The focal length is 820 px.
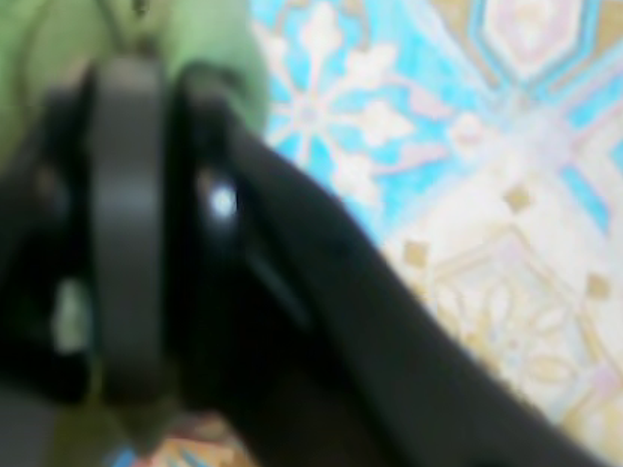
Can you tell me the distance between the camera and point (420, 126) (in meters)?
0.255

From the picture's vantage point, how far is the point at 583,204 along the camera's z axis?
261 mm

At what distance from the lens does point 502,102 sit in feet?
0.847

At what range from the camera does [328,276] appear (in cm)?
8.2

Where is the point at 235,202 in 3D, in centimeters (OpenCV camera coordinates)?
(-0.9, -0.4, 9.3)

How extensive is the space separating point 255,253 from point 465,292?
0.575ft

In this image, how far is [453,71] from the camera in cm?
25.6

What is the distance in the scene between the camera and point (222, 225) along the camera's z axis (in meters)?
0.092

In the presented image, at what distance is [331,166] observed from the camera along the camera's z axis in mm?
252

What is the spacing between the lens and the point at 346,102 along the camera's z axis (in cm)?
25.2

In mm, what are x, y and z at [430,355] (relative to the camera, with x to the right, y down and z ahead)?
(9, 10, 74)

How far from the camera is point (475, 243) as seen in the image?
258 millimetres

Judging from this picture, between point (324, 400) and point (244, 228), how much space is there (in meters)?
0.023

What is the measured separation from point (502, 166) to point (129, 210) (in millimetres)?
185

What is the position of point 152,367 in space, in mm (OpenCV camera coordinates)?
(-19, 16, 97)
